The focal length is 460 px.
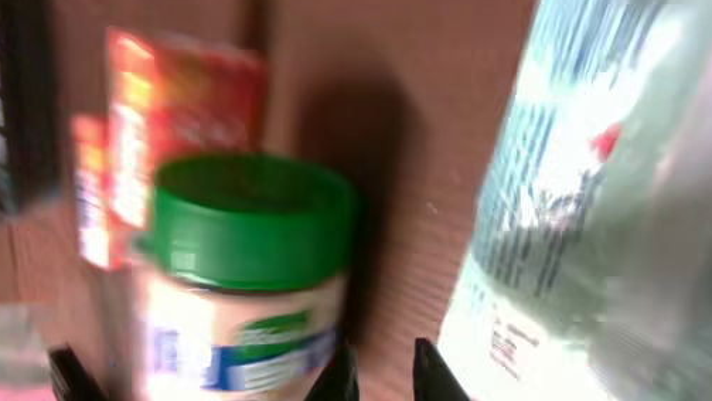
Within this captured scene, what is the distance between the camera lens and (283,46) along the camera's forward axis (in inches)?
7.44

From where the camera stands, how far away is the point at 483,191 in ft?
0.420

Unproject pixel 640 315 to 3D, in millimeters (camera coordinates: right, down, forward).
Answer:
(65, 26, 101)

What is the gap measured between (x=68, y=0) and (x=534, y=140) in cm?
44.3

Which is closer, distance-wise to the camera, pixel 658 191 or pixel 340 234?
pixel 658 191

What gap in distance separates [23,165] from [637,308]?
0.552m

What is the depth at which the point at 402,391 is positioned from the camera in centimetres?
16.0

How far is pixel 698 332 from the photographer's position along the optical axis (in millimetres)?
93

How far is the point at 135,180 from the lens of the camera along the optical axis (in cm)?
18.6

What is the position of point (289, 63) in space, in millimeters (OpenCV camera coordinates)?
(-26, -55, 188)

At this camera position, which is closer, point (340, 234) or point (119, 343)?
point (340, 234)

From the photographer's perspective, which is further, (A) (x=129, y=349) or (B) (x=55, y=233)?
(B) (x=55, y=233)

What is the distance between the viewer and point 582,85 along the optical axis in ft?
0.345

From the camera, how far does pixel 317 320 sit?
0.143 metres

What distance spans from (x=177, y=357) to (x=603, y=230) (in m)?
0.121

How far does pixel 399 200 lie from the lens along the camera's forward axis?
15.1 centimetres

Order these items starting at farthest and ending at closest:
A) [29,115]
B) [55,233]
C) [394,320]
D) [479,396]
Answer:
[55,233]
[29,115]
[394,320]
[479,396]

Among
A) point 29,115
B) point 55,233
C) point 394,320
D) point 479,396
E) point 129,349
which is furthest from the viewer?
point 55,233

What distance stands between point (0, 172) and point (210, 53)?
0.406m

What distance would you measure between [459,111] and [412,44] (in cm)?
2.7

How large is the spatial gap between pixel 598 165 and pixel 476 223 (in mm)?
37

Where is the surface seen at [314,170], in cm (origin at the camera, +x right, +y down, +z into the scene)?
(-1.4, -1.1, 16.7)

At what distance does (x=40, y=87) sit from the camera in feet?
1.561
